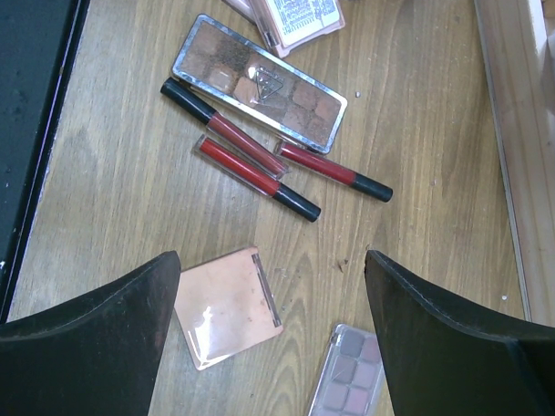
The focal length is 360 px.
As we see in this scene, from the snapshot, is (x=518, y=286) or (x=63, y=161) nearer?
(x=63, y=161)

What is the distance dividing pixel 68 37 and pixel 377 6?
0.25 m

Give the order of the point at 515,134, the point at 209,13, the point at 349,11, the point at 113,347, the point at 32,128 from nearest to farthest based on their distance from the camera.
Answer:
the point at 113,347
the point at 32,128
the point at 209,13
the point at 349,11
the point at 515,134

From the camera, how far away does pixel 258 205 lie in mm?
270

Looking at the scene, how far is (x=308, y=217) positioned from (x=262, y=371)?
12.0cm

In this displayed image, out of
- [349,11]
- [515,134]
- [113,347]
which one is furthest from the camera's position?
[515,134]

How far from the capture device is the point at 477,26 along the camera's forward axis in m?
0.36

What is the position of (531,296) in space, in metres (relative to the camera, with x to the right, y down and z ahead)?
(0.252, 0.088, 0.345)

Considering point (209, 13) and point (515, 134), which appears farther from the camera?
point (515, 134)

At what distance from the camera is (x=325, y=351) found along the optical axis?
0.28 meters

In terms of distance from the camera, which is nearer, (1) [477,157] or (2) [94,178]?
(2) [94,178]

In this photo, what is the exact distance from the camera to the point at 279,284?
0.891 feet

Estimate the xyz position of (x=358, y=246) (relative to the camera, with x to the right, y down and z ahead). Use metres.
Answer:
(0.067, 0.032, 0.296)

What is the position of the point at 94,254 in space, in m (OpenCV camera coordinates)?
(-0.119, 0.030, 0.232)

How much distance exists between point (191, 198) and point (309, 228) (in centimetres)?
9.3

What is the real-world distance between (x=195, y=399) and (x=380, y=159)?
23.6 centimetres

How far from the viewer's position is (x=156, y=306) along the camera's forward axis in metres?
0.12

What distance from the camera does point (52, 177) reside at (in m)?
0.23

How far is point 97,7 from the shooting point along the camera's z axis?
24.2cm

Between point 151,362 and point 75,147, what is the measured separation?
17.1 cm

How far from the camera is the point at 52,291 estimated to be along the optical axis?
0.22m

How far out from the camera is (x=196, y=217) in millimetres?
255

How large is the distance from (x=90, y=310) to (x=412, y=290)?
0.275 ft
